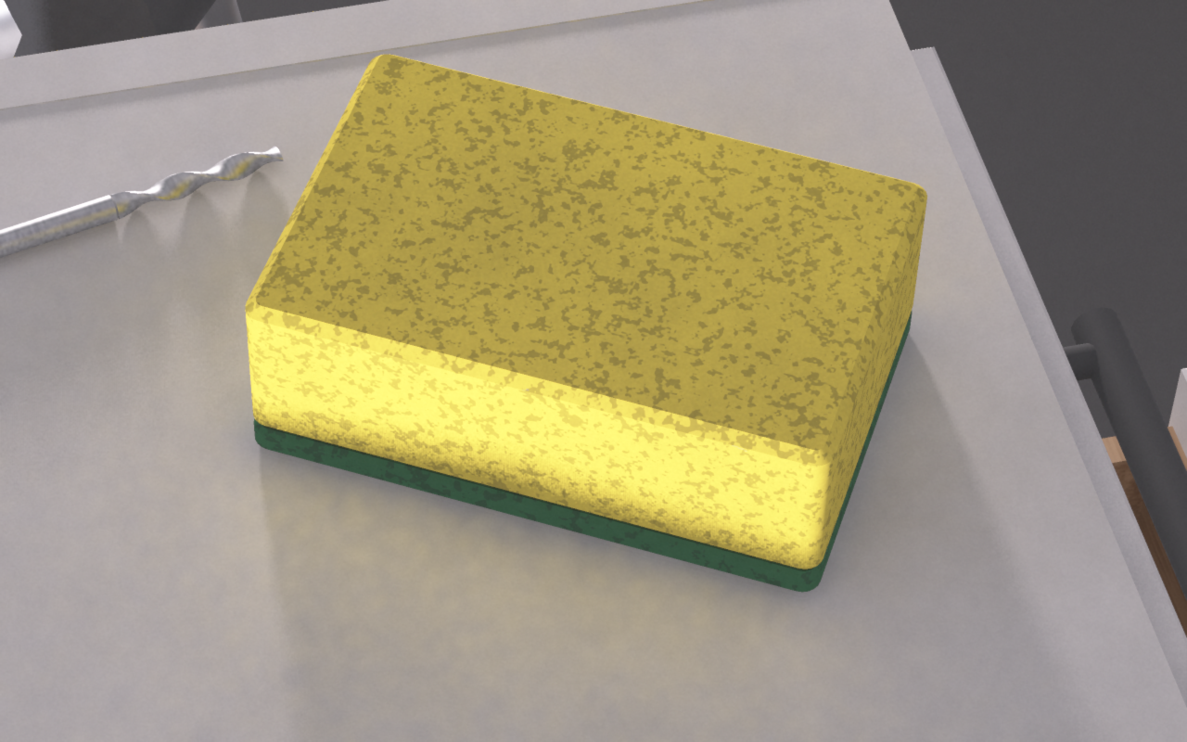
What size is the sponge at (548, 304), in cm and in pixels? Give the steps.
Real span ≈ 11.8 cm
Opposite edges: (282, 233), (885, 395)
Span in pixels = √((885 - 282)² + (395 - 233)²) = 624 px
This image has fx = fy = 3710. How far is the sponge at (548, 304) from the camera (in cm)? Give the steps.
Distance = focal length · real span / span in pixels = 3710 · 11.8 / 624 = 70.2 cm
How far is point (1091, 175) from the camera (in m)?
2.451
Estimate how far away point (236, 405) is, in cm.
71.4
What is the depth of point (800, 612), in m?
0.685
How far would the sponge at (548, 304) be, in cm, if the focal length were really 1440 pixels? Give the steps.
Distance = focal length · real span / span in pixels = 1440 · 11.8 / 624 = 27.2 cm
